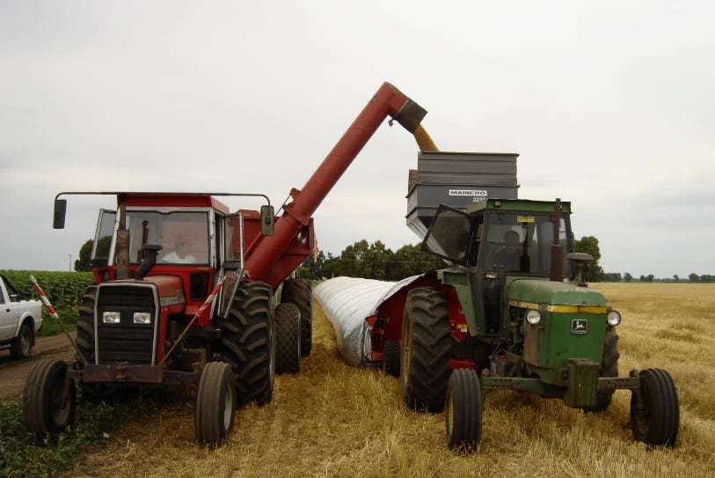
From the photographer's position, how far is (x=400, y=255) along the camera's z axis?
48469 millimetres

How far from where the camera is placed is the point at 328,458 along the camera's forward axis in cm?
512

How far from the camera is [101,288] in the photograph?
18.2 feet

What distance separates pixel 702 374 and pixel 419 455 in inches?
211

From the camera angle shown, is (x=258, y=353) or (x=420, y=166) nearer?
(x=258, y=353)

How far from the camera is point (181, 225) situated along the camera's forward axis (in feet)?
22.0

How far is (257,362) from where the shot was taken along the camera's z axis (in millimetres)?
6531

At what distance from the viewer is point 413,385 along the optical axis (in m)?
6.45

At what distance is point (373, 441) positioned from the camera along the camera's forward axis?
5516mm

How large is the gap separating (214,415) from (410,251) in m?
43.4

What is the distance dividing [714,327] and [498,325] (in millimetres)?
13081

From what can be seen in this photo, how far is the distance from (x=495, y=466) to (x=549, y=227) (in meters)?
2.55

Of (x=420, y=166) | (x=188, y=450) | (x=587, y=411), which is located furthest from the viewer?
(x=420, y=166)

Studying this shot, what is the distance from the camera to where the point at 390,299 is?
923 centimetres

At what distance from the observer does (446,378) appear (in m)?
6.45

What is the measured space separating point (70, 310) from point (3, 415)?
46.2 feet

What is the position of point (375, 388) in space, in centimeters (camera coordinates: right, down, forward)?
(21, 179, 765)

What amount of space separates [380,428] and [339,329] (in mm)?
5297

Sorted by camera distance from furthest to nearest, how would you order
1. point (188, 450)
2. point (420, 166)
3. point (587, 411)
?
point (420, 166), point (587, 411), point (188, 450)

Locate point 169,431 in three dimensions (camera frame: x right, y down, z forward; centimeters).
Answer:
(-171, 175, 582)

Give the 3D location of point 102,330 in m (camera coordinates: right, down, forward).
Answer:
(-2.23, 0.80, 5.59)
